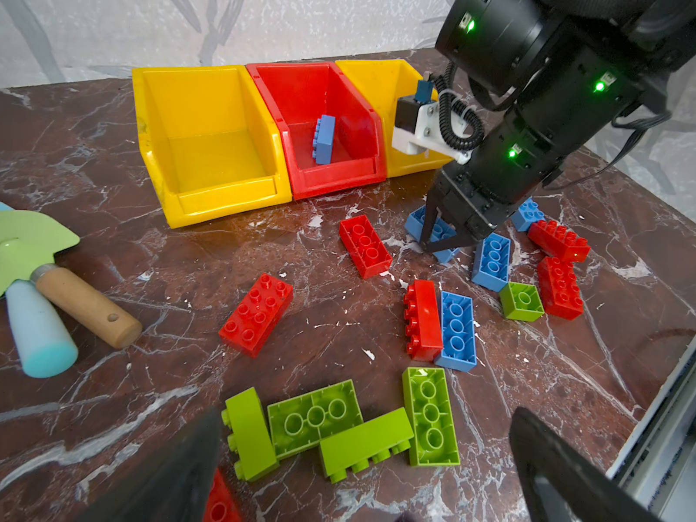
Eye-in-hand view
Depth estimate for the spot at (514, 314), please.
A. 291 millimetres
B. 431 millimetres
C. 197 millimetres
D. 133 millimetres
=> A
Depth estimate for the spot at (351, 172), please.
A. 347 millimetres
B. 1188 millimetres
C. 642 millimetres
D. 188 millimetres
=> A
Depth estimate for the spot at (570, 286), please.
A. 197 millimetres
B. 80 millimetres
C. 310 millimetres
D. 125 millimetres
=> C
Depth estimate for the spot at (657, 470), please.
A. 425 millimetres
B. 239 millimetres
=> B
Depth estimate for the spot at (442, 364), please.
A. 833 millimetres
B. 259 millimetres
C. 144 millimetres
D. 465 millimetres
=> B
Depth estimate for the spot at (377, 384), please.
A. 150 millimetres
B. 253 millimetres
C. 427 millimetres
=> B
